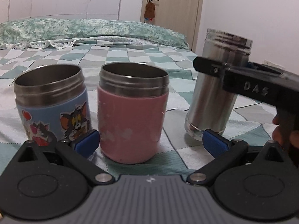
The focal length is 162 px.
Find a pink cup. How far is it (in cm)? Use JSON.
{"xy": [131, 113], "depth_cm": 15.2}
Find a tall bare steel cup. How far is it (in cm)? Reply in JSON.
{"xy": [217, 85], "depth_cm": 17.1}
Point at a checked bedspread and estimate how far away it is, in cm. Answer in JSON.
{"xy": [130, 55], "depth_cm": 75.0}
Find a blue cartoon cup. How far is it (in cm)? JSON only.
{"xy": [53, 104], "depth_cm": 11.6}
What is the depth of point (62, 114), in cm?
12.2
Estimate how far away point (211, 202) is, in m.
0.046
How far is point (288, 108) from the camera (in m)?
0.088
